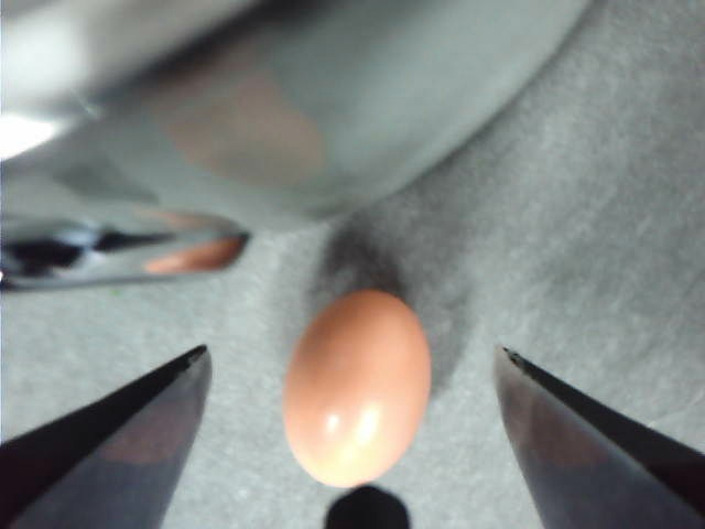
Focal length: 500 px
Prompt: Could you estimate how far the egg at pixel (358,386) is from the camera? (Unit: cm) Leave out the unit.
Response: 13.5

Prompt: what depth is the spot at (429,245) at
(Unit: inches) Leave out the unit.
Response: 6.4

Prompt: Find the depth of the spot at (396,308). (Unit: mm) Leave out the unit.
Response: 143

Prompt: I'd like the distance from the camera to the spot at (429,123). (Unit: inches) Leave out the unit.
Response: 4.0

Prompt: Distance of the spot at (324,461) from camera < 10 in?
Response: yes

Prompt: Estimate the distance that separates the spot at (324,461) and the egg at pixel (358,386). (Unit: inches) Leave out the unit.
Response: 1.0

